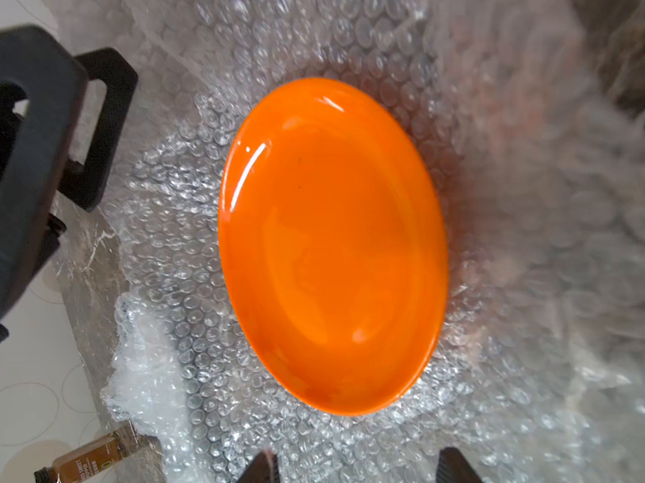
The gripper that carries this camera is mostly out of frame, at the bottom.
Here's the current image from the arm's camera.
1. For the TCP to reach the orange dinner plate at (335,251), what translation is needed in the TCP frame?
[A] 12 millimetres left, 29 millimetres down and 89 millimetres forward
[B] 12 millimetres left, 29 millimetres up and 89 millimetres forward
[B]
